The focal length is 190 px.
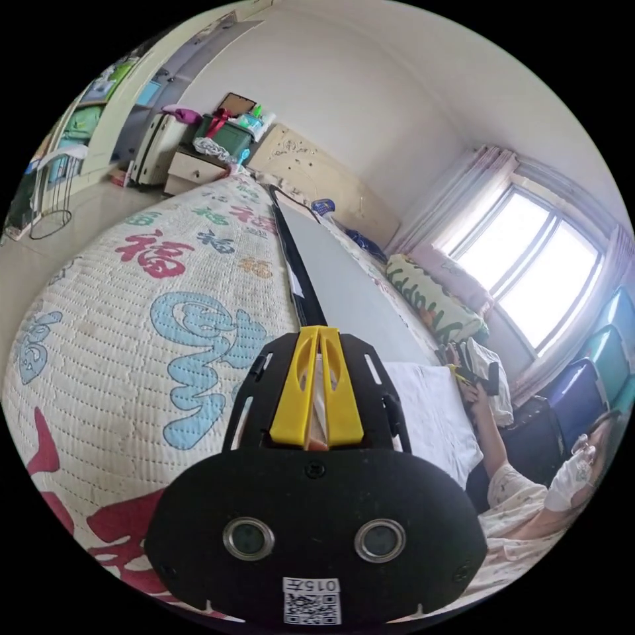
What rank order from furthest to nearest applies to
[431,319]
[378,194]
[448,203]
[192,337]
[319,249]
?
[378,194] > [448,203] > [431,319] > [319,249] > [192,337]

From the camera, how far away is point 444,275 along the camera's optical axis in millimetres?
1696

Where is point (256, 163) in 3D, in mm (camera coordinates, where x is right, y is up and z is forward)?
(-871, 2178, 1858)

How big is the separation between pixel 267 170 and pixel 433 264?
2.48 meters

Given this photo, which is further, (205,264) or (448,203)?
(448,203)

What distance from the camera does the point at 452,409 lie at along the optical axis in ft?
1.89

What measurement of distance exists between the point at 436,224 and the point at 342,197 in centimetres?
157.2

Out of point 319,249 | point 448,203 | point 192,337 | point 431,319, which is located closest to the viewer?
point 192,337

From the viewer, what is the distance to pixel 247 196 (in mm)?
1032

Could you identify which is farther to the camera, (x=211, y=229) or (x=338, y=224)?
(x=338, y=224)

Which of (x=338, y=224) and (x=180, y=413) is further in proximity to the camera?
(x=338, y=224)

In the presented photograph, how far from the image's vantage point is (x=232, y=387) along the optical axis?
0.23 meters

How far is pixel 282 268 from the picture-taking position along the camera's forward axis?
1.740ft

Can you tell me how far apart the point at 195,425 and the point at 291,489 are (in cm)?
19.4

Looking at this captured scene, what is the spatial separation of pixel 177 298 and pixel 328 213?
283.1cm

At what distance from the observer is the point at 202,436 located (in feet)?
0.53

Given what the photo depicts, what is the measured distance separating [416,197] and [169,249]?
3.99 m

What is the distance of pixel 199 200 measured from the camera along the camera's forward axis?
0.57 m

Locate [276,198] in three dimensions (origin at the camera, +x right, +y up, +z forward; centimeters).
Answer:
(-42.0, 119.5, 149.0)

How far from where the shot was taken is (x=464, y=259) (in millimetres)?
2465

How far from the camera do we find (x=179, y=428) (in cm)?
14.7

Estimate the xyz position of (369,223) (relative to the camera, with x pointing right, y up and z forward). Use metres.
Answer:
(0.872, 1.796, 2.967)

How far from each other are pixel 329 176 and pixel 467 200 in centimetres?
222.0
